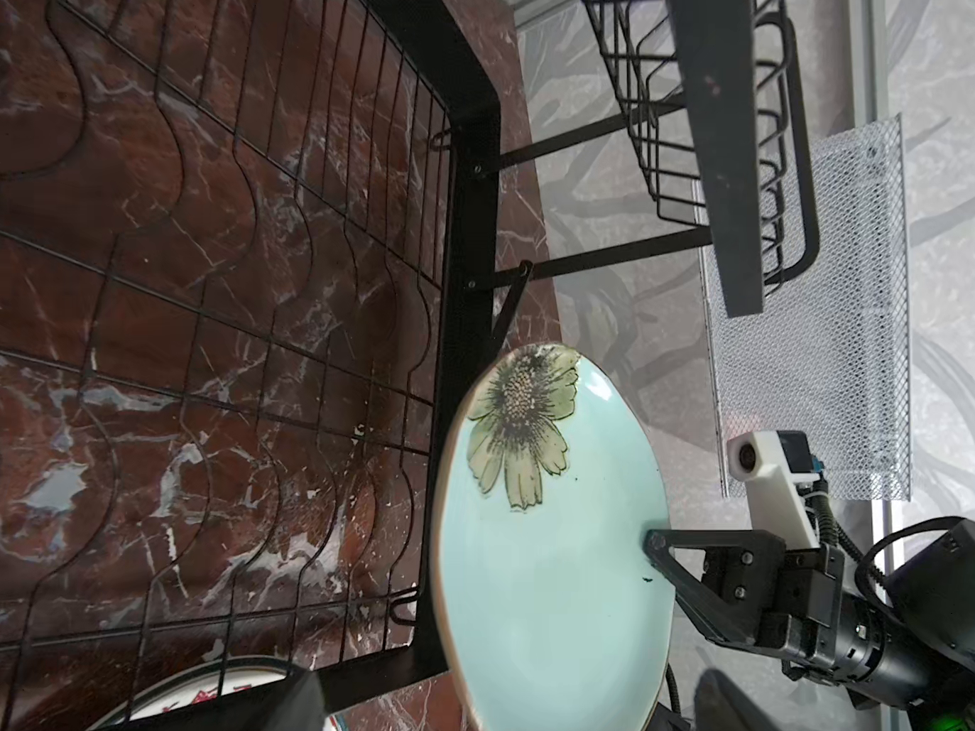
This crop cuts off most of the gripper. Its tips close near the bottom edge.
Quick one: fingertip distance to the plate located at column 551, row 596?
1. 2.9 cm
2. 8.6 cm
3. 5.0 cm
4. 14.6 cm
4. 14.6 cm
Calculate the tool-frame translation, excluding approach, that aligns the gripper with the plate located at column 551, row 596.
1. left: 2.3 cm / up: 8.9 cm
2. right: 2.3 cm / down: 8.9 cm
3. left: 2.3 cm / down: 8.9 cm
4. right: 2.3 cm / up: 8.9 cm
2. right: 2.3 cm / down: 8.9 cm
